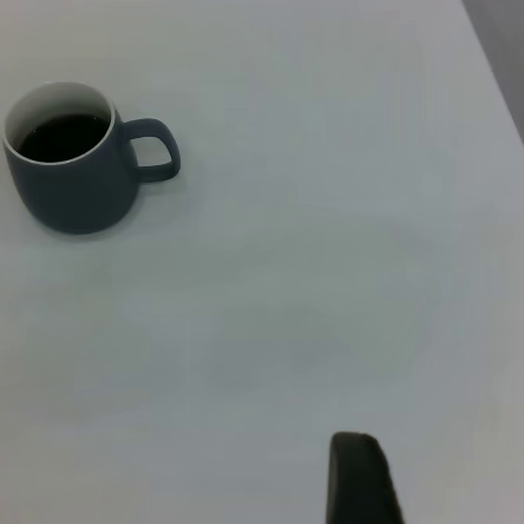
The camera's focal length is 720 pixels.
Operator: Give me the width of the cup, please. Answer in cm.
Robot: About 9.7 centimetres.
